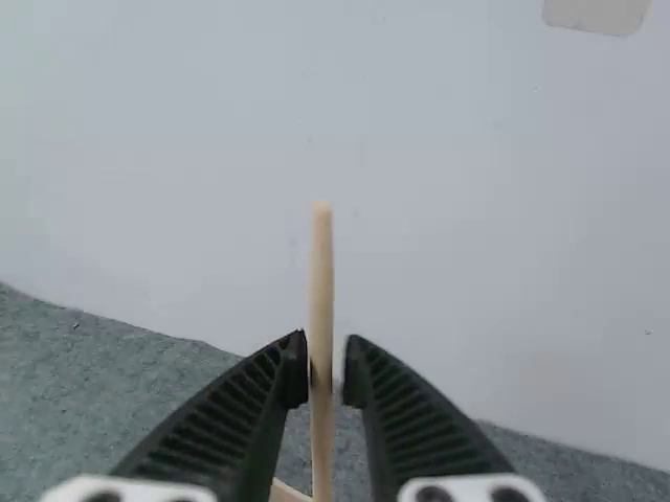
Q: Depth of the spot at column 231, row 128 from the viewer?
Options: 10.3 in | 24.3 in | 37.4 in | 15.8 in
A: 15.8 in
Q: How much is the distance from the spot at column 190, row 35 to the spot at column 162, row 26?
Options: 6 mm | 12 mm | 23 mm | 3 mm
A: 23 mm
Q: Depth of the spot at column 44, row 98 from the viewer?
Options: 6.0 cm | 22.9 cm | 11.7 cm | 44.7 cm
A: 44.7 cm
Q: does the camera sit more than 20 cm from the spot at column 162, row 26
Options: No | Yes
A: Yes
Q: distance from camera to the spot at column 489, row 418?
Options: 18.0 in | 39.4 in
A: 18.0 in
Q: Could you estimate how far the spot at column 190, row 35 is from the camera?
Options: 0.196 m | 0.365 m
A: 0.365 m
